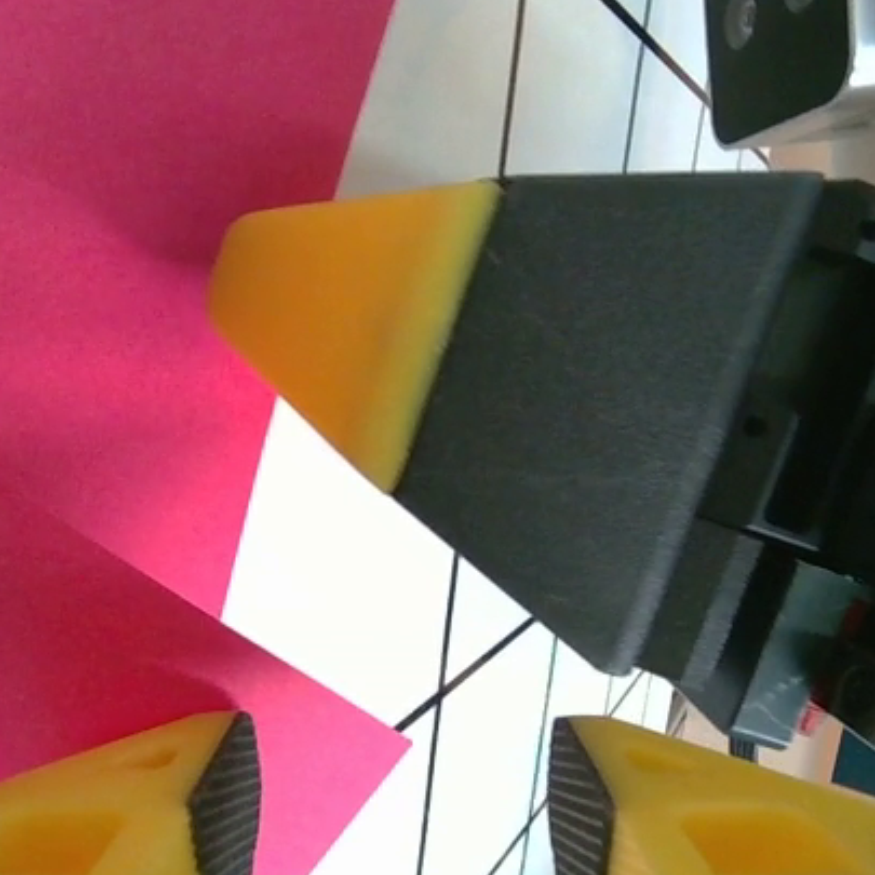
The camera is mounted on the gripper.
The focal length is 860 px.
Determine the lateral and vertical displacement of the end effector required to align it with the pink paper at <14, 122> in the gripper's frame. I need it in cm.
4.6 cm to the left, then 6.2 cm up
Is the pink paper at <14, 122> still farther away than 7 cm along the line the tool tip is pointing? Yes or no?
no
